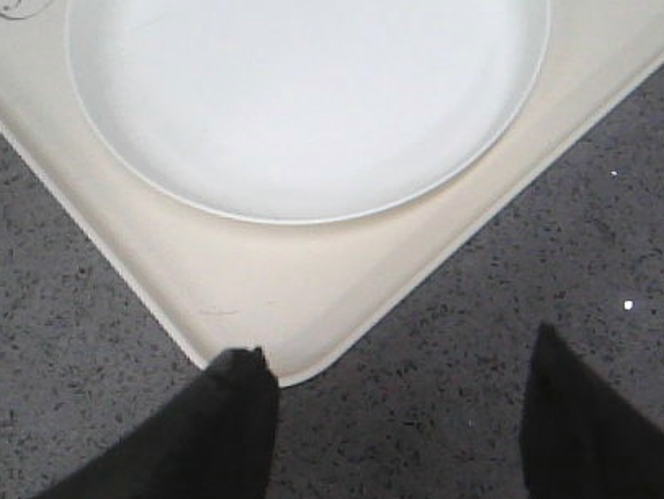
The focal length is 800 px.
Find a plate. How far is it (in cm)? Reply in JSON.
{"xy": [303, 43], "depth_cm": 32.2}
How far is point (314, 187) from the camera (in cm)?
29.5
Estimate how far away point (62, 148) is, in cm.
30.9
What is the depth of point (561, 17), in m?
0.32
